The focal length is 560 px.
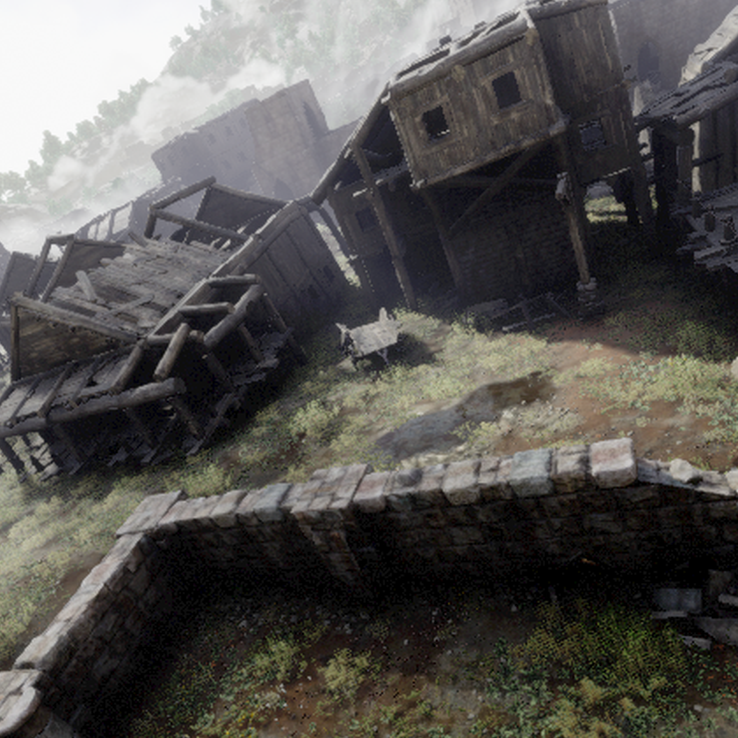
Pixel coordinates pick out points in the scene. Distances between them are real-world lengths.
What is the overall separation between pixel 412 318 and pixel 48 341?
49.6ft

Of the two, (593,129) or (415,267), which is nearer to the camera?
(593,129)

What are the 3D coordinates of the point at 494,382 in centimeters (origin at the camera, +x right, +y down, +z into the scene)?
(395, 49, 1778)

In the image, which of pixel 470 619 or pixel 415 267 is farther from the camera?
pixel 415 267

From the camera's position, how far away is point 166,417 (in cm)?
2293

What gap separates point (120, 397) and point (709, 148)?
83.5 ft

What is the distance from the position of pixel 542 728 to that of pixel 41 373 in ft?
79.4

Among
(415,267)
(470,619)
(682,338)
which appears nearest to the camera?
(470,619)

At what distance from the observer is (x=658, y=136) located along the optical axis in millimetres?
23555

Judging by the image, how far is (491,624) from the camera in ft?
31.0

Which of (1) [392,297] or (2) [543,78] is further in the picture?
(1) [392,297]

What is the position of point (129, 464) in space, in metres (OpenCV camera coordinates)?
(-9.44, 3.84, 21.80)

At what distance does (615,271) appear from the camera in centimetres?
2208

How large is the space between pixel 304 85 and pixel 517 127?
38854mm

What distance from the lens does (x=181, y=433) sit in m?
20.7

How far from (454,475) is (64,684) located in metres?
8.13

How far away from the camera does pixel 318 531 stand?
1038 centimetres

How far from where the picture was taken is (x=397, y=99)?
19367 millimetres

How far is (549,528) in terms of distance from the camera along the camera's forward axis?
30.3ft

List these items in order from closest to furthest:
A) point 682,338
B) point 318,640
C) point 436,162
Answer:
point 318,640 → point 682,338 → point 436,162

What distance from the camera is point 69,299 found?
75.9ft

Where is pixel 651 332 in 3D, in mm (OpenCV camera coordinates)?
(8450, -994, 17113)

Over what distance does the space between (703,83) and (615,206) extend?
9.61 meters
